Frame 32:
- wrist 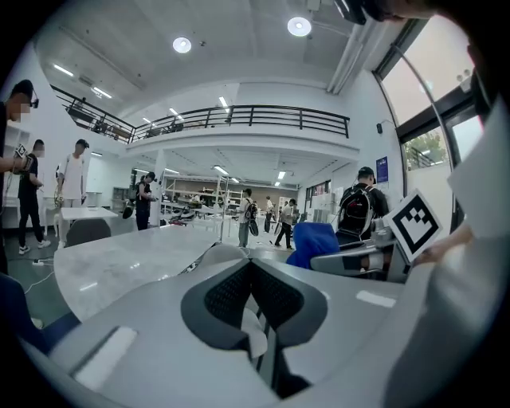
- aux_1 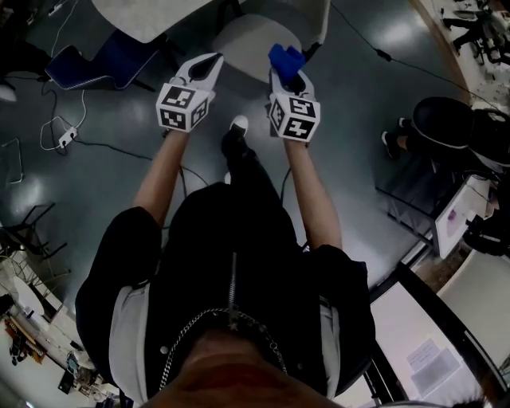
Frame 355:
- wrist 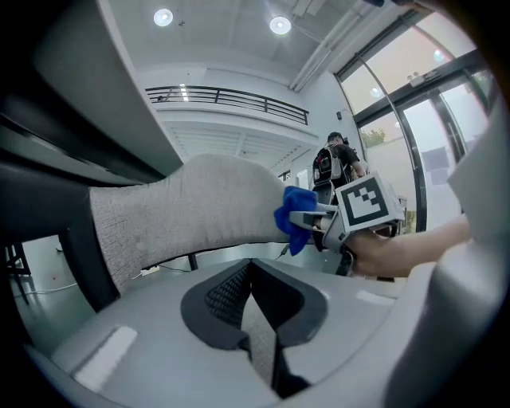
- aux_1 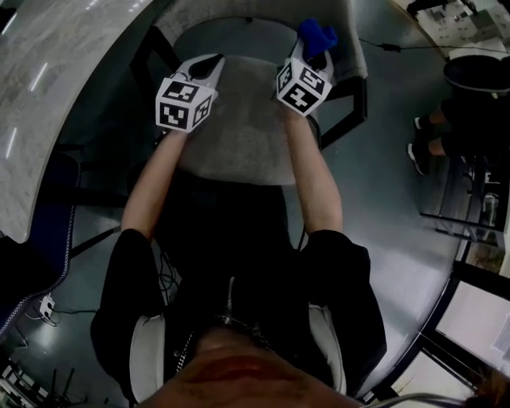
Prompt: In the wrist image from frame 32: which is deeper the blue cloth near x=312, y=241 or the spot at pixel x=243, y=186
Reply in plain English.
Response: Of the blue cloth near x=312, y=241 and the spot at pixel x=243, y=186, the one farther from the camera is the spot at pixel x=243, y=186.

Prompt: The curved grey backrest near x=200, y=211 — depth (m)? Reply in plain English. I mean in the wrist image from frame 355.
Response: Seen from the camera, the curved grey backrest near x=200, y=211 lies at a depth of 0.25 metres.

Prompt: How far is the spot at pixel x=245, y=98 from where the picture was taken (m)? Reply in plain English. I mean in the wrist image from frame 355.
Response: The scene depth at the spot at pixel x=245, y=98 is 2.58 metres.

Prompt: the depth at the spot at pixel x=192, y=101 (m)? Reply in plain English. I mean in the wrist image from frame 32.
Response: The spot at pixel x=192, y=101 lies at roughly 3.91 metres from the camera.

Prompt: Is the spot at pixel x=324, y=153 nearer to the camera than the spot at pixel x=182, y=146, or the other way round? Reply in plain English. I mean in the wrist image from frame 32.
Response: Between the spot at pixel x=182, y=146 and the spot at pixel x=324, y=153, the one closer to the camera is the spot at pixel x=324, y=153.

